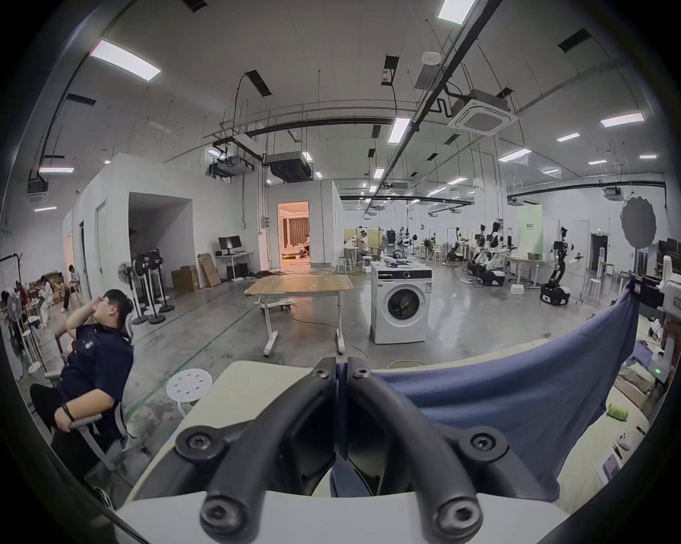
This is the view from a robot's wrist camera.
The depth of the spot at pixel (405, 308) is two hundred fifteen centimetres.
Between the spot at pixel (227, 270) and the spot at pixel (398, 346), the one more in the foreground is the spot at pixel (398, 346).
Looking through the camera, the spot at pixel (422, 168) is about seven hundred ninety-nine centimetres away.
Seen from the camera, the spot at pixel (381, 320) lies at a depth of two hundred one centimetres.
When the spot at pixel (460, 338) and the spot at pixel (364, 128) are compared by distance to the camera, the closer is the spot at pixel (460, 338).
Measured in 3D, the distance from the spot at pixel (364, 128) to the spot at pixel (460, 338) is seven hundred thirty-one centimetres.
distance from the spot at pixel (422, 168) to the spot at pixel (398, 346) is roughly eight hundred seventy-six centimetres
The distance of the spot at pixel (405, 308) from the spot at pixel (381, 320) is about thirty-five centimetres.
